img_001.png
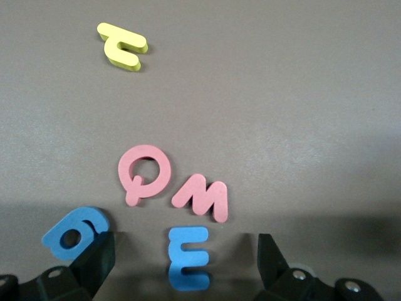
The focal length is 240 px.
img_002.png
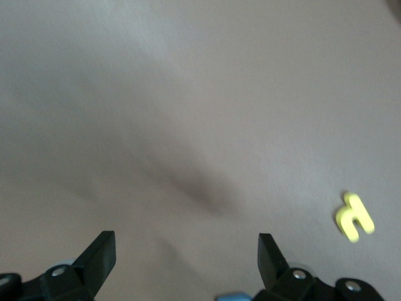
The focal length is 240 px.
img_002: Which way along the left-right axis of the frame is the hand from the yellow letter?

left

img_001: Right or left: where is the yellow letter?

left

